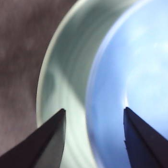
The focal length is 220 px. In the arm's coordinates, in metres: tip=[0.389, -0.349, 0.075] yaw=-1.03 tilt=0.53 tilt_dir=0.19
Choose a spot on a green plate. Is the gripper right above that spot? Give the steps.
Green plate: pixel (68, 57)
Where the gripper would land: (96, 114)
Error right in the image ~ -0.015 m
Error up in the image ~ 0.037 m
Image right, in the arm's axes = (cos(yaw), sin(yaw)) = (cos(-1.03), sin(-1.03)) = (0.515, -0.857)
Image up, in the arm's axes = (-sin(yaw), cos(yaw)) = (0.857, 0.515)
Move = error right * image right + error up * image up = -0.015 * (0.515, -0.857) + 0.037 * (0.857, 0.515) = (0.024, 0.032) m
Goal = tip + move = (0.389, -0.349) + (0.024, 0.032) = (0.413, -0.317) m
Distance to move = sqrt(0.024**2 + 0.032**2) = 0.040 m
Lined up (within 0.02 m)? 0.040 >= 0.02, so no
